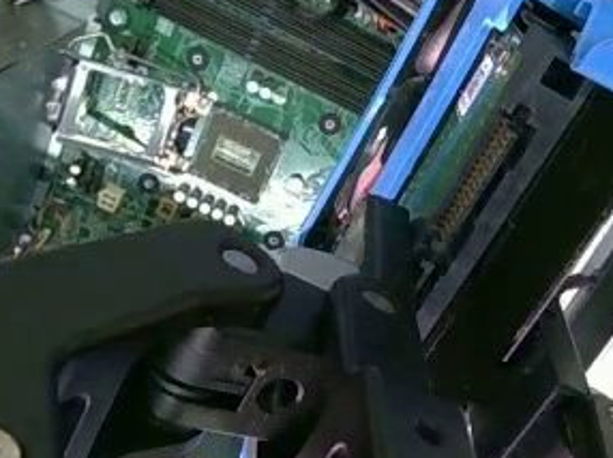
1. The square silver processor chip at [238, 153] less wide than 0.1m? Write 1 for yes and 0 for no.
1
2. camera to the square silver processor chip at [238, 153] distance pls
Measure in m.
around 0.454m
